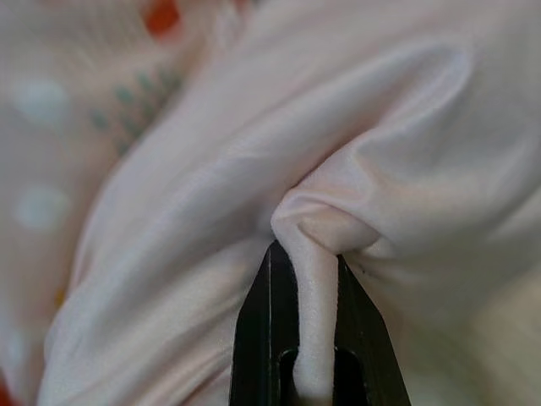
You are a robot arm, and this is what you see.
Input: distance camera the spot at column 291, row 117
Say it as you would aloud.
Output: Eight centimetres
Input: distance camera the spot at column 287, row 227
Say it as you would aloud.
Output: Eight centimetres
Input: Tell me the distance between the camera and the spot at column 306, row 349. Say it as you would aloud.
Output: Six centimetres
Input: What distance is the spot at column 516, row 161 from the camera at? Say it as you would aloud.
Output: Eight centimetres
Input: Say how far the spot at column 291, row 117 is from the spot at column 306, row 349. Say it as you would aloud.
Output: Five centimetres
Input: Estimate the distance that separates the spot at column 287, row 227 and the spot at column 419, row 90. Say it as you would aloud.
Output: Four centimetres
Input: At what distance from the camera does the spot at column 298, row 330 appear? Say it as you would aloud.
Output: Seven centimetres
Input: Next, the distance between the spot at column 298, row 330 and the spot at column 516, row 161. Say it as you would aloud.
Output: Six centimetres
